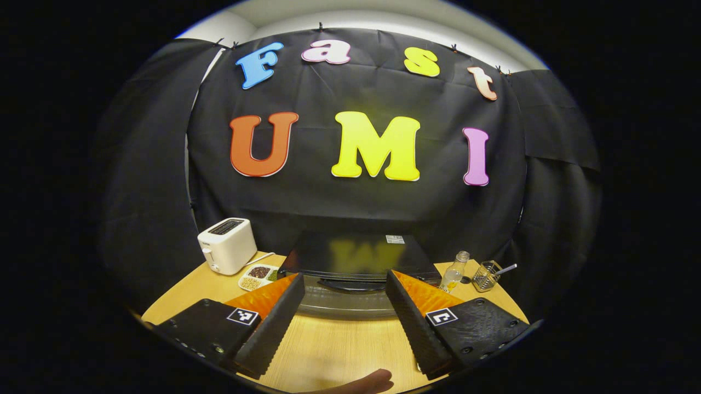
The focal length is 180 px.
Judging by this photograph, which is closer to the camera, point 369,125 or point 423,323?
point 423,323

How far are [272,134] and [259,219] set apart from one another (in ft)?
1.268

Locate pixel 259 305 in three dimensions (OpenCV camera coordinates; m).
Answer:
(-0.055, 0.074, 0.079)

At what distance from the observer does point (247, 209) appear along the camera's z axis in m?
0.630

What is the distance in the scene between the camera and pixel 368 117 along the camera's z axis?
59.7 cm

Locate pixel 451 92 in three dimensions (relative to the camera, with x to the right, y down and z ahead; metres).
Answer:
(0.489, -0.573, 0.565)

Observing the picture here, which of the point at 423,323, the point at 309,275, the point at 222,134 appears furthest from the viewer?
the point at 222,134

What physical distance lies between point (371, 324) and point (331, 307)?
0.369ft

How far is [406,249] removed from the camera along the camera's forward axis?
15.09 inches

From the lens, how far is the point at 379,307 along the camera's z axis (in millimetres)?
325

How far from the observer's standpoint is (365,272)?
0.959 feet

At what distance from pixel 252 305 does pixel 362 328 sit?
363mm

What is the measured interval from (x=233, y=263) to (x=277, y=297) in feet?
1.576

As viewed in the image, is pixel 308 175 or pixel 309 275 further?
pixel 308 175

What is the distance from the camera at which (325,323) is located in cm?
31.8

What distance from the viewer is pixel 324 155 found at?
0.612 meters

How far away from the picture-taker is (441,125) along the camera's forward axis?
0.595 metres

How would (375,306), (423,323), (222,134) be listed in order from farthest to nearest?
(222,134), (375,306), (423,323)

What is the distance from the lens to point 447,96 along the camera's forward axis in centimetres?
57.2

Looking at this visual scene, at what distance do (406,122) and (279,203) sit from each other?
60.9 centimetres

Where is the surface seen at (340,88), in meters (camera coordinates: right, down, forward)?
(-0.030, -0.511, 0.573)

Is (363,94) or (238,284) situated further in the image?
(363,94)

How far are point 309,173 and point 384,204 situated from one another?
0.309m
